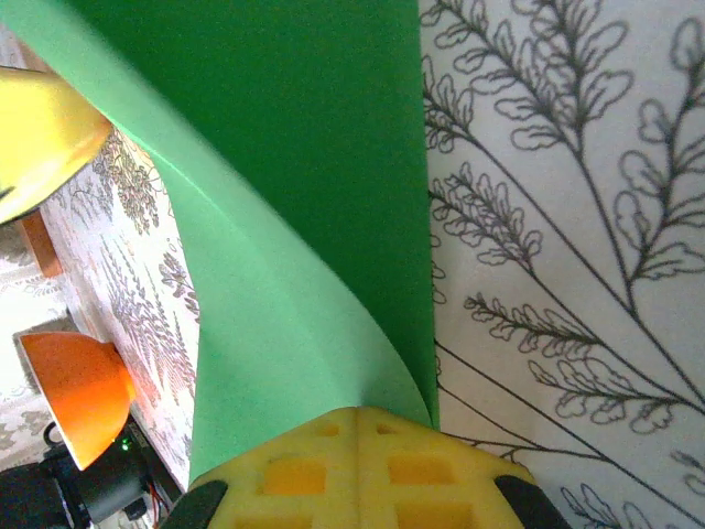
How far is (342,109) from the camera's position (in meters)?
0.062

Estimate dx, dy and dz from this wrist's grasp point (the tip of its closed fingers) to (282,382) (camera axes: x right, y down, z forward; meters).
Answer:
(-0.021, -0.003, 0.023)

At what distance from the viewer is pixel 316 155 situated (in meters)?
0.068

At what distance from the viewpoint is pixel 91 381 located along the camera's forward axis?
330mm

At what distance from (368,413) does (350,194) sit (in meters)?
0.044

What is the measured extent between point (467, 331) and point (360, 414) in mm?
33

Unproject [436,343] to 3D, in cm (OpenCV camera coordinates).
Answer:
(1.3, 1.3, 6.9)

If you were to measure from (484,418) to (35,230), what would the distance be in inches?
20.28

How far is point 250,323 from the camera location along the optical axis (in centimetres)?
11.7

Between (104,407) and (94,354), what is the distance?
4.3cm

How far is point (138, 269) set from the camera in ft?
0.664

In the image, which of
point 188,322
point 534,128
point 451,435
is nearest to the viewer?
point 534,128

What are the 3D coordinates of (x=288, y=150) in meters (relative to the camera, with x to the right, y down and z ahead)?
(-0.011, -0.019, 0.070)

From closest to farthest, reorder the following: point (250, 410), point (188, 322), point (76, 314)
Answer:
point (250, 410) → point (188, 322) → point (76, 314)

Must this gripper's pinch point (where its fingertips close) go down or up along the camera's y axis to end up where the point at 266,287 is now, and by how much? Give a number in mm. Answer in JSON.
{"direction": "up", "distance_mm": 30}

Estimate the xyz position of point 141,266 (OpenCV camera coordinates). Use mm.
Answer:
(-97, 1, 194)

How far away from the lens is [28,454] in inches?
26.54

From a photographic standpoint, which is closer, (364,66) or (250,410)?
(364,66)

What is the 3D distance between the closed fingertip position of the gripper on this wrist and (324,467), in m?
0.027

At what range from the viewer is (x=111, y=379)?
0.347 meters

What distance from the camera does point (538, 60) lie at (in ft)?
0.141

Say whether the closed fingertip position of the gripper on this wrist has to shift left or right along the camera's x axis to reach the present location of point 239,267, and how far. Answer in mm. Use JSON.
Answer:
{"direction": "left", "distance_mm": 31}

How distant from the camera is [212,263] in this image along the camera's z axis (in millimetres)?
122

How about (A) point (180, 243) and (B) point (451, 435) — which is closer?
(B) point (451, 435)

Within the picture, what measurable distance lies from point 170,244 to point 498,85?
133mm

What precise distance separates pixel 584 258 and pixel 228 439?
14.6 cm
